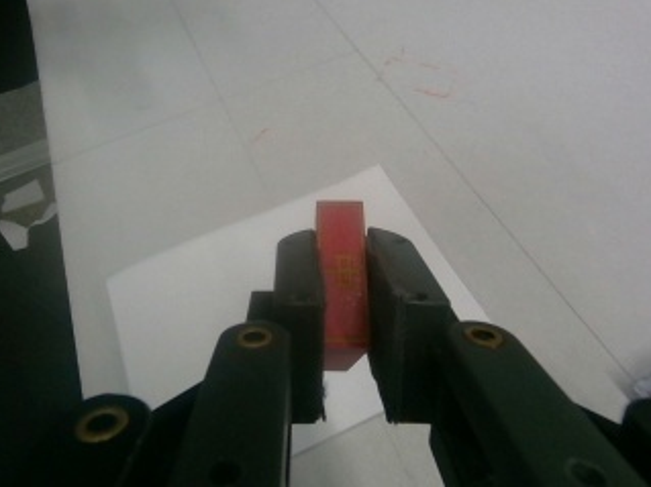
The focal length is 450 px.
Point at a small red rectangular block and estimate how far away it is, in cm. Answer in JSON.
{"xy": [341, 282], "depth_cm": 9.5}
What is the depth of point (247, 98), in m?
0.268
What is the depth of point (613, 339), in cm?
17.3
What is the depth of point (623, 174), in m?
0.212
